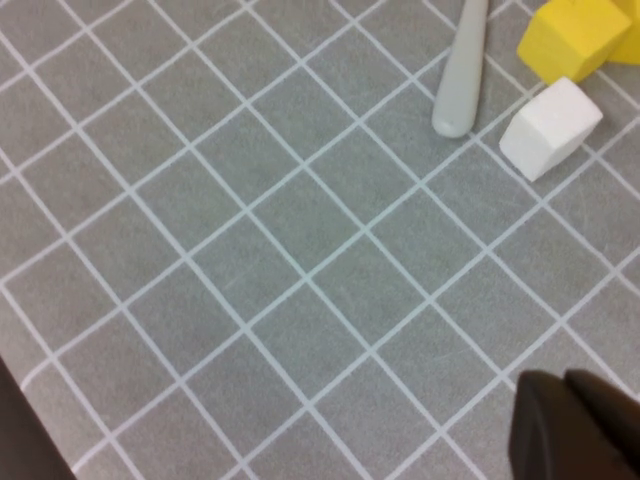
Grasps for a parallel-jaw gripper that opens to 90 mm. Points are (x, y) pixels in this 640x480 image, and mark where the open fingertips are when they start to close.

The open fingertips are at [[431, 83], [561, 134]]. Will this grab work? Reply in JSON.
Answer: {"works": false, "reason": "finger_hits_object"}

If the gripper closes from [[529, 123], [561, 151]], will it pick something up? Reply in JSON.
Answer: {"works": false, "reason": "too_narrow"}

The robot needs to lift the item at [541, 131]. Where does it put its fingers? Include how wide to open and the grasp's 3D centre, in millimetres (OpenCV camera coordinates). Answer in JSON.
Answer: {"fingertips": [[477, 109], [606, 172]], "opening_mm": 71, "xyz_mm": [113, -58, 310]}

